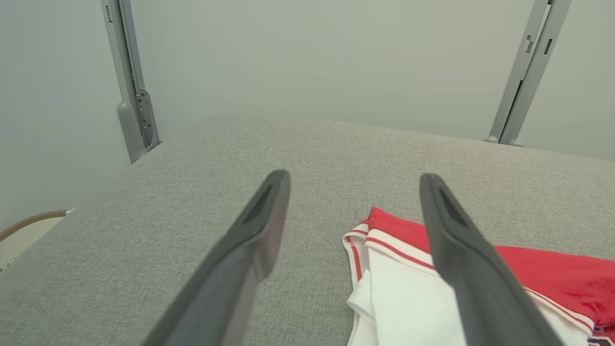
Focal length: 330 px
Is the separation between the spot at <371, 130> and the camera under 8 inches?
A) Yes
B) No
Answer:
B) No
Estimate the distance from the camera to the spot at <187, 216>.
A) 2.8 inches
B) 5.9 inches
C) 26.5 inches
D) 12.5 inches
Answer:
D) 12.5 inches
How far is the spot at <328, 1> from me, looking through this camera?
A) 20.6 inches
B) 30.0 inches
C) 14.1 inches
Answer:
B) 30.0 inches
